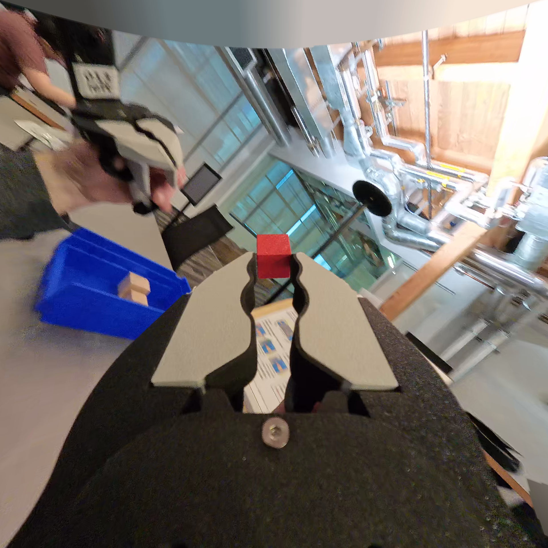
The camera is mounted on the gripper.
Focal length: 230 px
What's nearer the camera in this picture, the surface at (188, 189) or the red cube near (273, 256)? red cube near (273, 256)
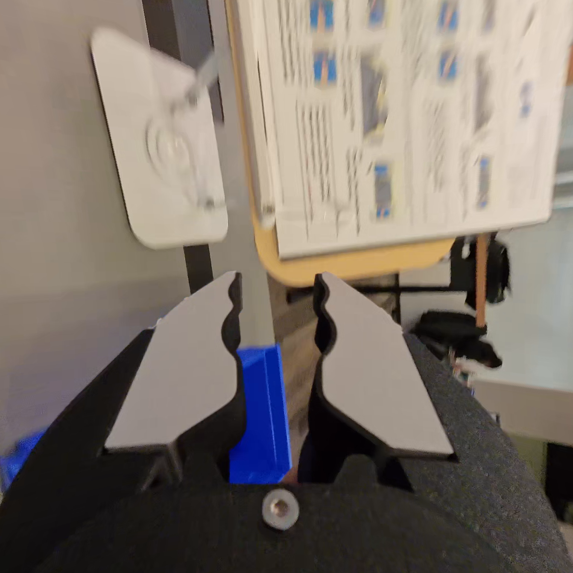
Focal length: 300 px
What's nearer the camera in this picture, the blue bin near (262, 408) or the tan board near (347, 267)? tan board
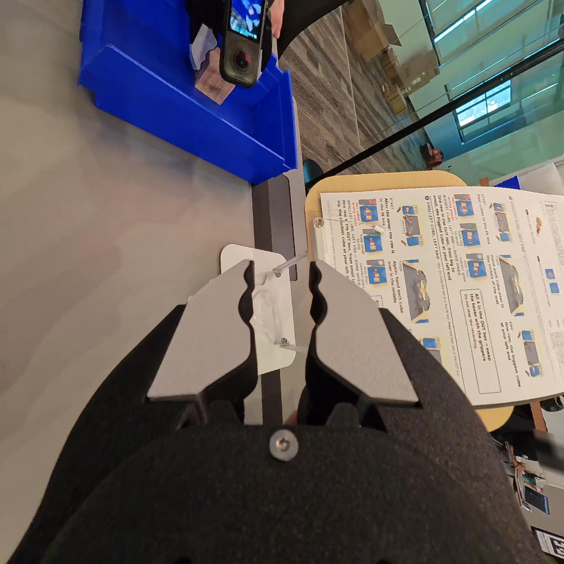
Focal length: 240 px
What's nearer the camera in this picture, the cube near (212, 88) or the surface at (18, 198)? surface at (18, 198)
